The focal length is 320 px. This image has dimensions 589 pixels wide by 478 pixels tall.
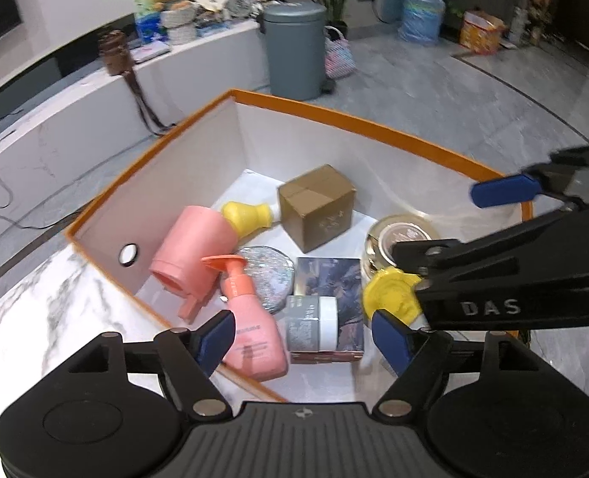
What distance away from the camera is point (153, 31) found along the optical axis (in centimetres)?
101.6

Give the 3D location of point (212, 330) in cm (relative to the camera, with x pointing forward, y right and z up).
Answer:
(11.2, -3.0, -3.4)

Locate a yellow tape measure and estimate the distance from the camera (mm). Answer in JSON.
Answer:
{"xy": [391, 295], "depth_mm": 231}

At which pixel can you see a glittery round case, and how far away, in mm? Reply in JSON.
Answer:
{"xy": [275, 271], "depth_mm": 273}

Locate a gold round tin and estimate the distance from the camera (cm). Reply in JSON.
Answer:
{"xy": [399, 233], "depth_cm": 27.0}

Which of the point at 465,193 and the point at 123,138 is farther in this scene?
the point at 123,138

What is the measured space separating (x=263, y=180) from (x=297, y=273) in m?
0.15

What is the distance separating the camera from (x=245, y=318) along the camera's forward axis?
20.8cm

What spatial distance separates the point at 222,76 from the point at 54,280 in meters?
1.11

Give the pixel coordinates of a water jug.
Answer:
(423,15)

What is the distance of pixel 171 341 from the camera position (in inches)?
3.55

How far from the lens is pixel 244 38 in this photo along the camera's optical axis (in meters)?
1.08

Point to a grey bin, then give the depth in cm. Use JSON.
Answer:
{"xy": [298, 49], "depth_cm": 103.0}

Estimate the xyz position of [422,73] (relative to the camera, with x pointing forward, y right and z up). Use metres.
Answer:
(1.403, 0.666, 0.875)

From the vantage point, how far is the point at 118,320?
0.855ft

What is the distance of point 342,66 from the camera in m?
1.29

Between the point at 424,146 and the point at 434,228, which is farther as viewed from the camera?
the point at 434,228

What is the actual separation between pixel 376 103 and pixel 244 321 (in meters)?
1.23

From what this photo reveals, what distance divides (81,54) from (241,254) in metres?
1.30

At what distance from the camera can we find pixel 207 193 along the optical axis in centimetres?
32.4

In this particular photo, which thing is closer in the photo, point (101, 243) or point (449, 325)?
point (449, 325)

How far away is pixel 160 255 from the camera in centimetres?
24.0

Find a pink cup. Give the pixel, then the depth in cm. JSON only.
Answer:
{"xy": [194, 250], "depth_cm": 24.6}
